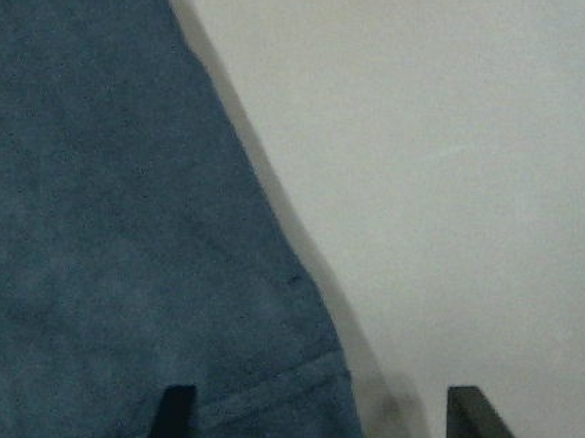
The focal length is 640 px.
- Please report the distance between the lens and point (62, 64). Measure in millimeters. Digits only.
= 186
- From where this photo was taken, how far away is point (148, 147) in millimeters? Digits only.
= 183
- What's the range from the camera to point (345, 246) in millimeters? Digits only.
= 179
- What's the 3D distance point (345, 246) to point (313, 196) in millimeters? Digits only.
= 16
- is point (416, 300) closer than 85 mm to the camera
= no
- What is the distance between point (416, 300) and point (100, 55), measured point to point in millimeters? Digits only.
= 115
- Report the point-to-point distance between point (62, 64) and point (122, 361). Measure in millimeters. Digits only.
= 88
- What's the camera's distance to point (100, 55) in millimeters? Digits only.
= 186
